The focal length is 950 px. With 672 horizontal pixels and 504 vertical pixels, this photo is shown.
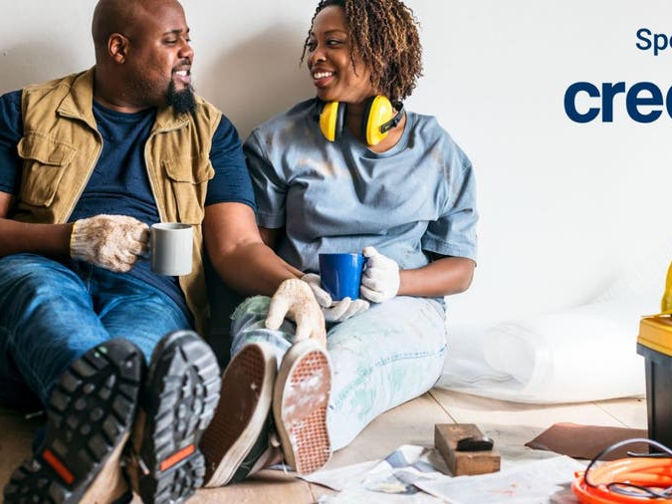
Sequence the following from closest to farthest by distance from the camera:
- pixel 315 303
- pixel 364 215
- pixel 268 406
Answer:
pixel 268 406, pixel 315 303, pixel 364 215

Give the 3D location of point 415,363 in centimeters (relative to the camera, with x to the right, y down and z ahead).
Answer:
(19, 26, 223)

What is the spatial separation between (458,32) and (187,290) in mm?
1106

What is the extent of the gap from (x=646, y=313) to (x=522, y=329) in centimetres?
43

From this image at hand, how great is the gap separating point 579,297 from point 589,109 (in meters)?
0.57

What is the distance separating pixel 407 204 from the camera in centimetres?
243

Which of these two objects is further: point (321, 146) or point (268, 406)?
point (321, 146)

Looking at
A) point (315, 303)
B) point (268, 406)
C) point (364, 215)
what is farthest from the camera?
point (364, 215)

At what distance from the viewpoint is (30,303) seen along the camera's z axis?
69.5 inches

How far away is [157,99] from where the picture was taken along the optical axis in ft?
7.71

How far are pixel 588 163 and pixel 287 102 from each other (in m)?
0.93

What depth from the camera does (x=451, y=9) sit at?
2.72 metres

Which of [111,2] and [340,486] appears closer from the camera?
[340,486]

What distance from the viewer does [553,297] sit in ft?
9.38

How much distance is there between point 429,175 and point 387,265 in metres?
0.34

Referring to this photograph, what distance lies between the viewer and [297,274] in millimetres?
2206

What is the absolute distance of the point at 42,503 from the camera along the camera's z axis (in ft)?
4.44

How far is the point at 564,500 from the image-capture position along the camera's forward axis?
1645 mm

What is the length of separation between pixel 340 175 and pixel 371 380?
24.4 inches

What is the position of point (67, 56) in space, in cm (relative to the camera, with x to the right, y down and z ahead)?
(-74, -54, 263)

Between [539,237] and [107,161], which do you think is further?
[539,237]

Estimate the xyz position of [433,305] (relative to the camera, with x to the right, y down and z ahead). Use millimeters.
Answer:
(251, 137, 2422)

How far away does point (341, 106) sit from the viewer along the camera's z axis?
2.45 metres
